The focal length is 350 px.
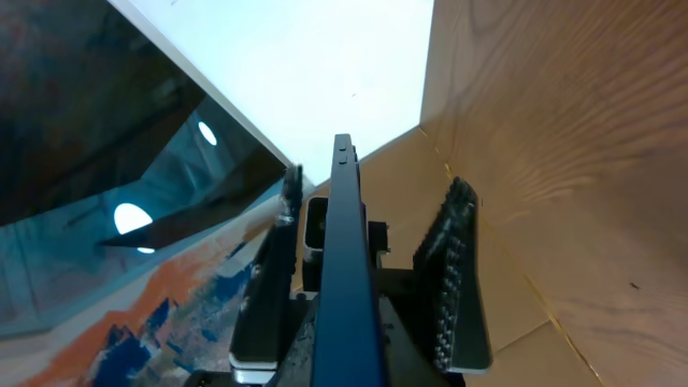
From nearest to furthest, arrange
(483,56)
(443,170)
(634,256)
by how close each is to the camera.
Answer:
(634,256)
(483,56)
(443,170)

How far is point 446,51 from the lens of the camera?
1.959 ft

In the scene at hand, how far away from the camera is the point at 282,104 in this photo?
1.947 feet

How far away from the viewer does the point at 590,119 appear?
376mm

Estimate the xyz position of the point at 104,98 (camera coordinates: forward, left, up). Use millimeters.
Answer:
(843, 576, 229)

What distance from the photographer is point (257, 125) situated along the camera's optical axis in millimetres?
611

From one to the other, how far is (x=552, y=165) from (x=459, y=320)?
44.6cm

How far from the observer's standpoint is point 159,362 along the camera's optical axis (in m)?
0.95

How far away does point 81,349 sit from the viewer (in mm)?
1023

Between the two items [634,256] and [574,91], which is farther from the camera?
[634,256]

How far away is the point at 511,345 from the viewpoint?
2.810ft

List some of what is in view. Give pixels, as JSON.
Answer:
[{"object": "phone", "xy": [346, 247]}]

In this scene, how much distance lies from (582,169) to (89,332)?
4.254ft

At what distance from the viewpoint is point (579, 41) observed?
333 mm

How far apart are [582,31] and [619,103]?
0.255 feet

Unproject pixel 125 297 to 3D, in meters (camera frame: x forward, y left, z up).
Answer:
(1.040, 0.648, -0.316)

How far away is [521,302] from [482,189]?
313 mm

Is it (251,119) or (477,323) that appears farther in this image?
(251,119)
